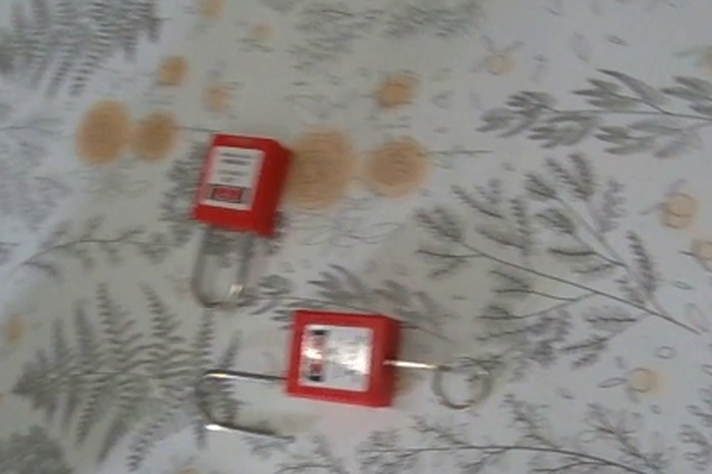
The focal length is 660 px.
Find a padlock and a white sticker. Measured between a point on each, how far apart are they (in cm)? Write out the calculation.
Padlock: at (246, 168), depth ≈ 32.1 cm
White sticker: at (335, 354), depth ≈ 28.4 cm
Difference in the image plane ≈ 9.6 cm
Depth difference = 32.1 - 28.4 = 3.7 cm
Straight-line distance = sqrt(difference in the image plane^2 + depth difference^2) = sqrt(9.6^2 + 3.7^2) = 10.3 cm
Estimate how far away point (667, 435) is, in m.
0.243
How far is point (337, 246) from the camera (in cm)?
31.5
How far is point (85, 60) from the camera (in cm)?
41.1
